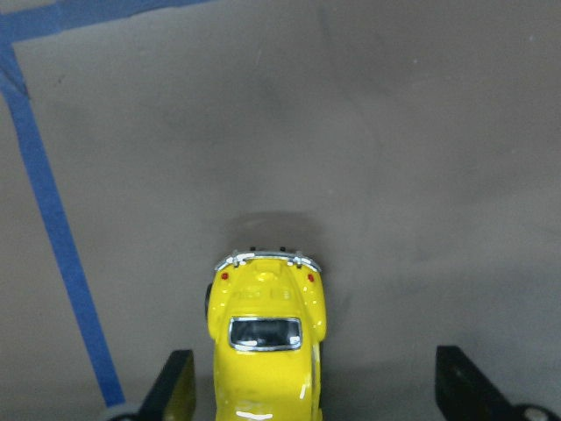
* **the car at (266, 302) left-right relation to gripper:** Left
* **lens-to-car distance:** 14.5 cm
